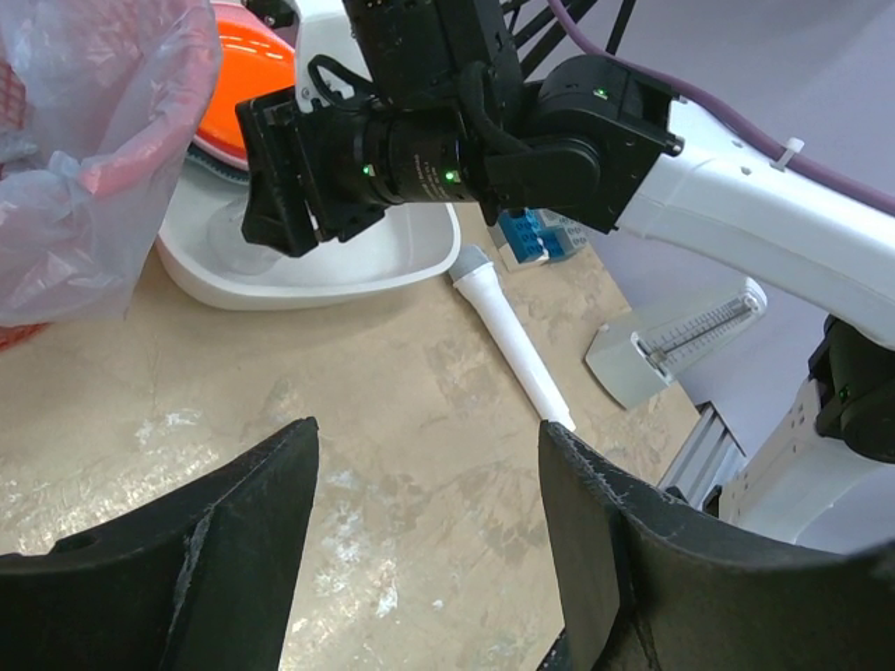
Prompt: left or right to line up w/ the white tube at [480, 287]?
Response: right

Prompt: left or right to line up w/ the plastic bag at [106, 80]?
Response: left

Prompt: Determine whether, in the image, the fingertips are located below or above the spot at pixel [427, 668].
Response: above

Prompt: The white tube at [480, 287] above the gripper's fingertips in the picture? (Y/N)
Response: Y

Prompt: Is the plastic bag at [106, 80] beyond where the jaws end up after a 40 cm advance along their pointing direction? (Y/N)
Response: N

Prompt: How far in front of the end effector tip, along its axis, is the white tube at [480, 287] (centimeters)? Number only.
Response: 35.0

